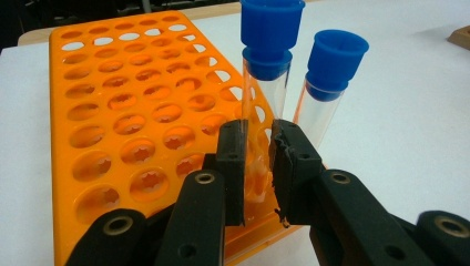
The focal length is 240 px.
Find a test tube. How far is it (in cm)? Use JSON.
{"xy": [339, 48], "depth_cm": 7.7}
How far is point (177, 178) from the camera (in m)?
0.118
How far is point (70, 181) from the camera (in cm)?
11.3
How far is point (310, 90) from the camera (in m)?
0.086
